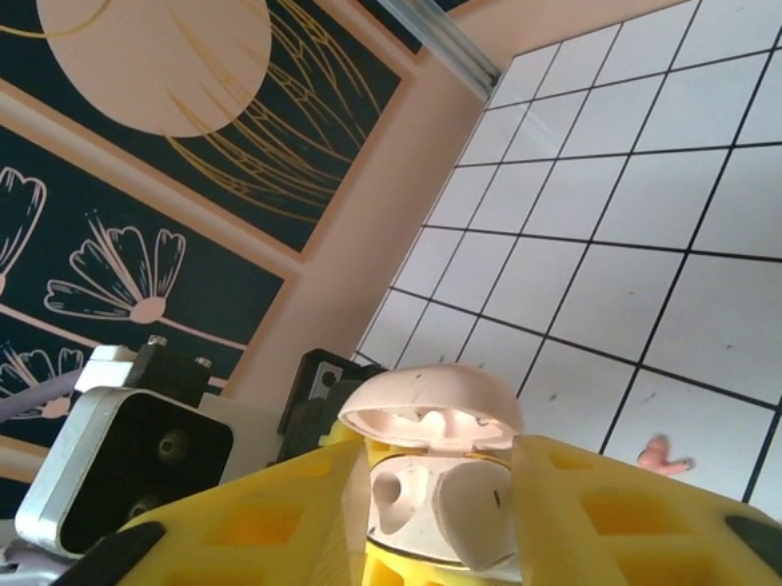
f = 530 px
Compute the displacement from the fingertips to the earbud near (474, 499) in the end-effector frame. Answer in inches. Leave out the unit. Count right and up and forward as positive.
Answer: [+0.3, -0.6, +0.2]
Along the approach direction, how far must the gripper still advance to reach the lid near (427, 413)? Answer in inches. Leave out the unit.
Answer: 0.8
